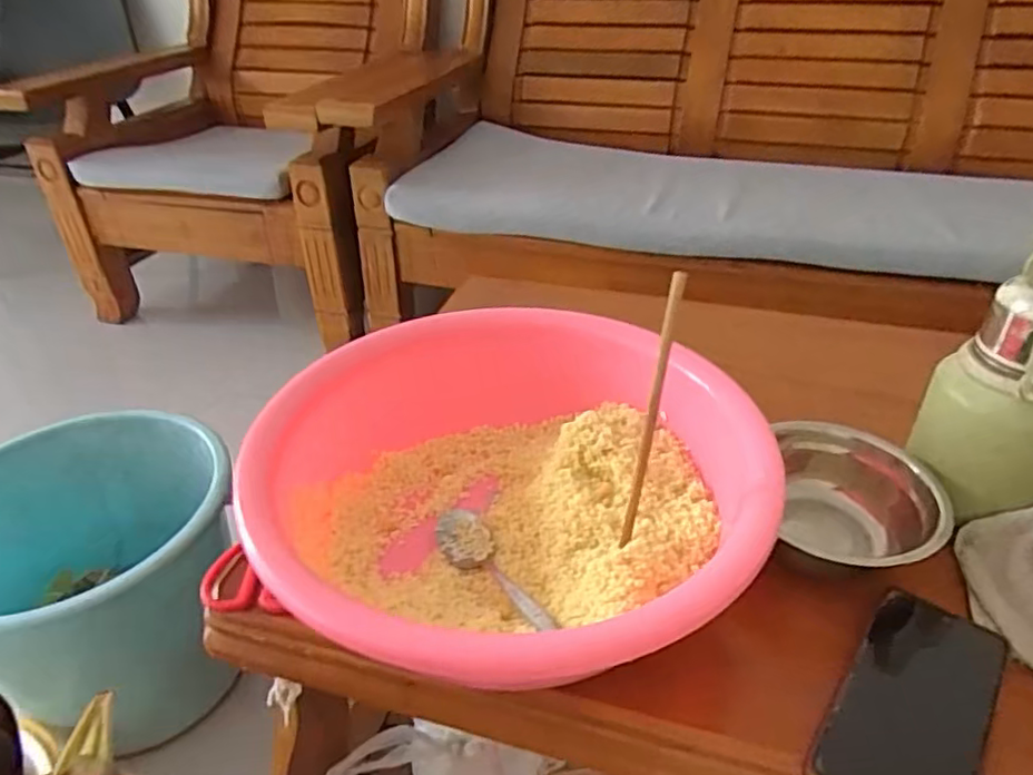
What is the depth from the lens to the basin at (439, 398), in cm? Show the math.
Edge pixels: (234, 498), (785, 498)
Actual size across the view ≈ 40.4 cm
Size in the image = 785 - 234 = 551 px
Focal length ≈ 690 px
Distance from the camera = focal length × actual size / size in the image = 690 × 40.4 / 551 = 50.6 cm
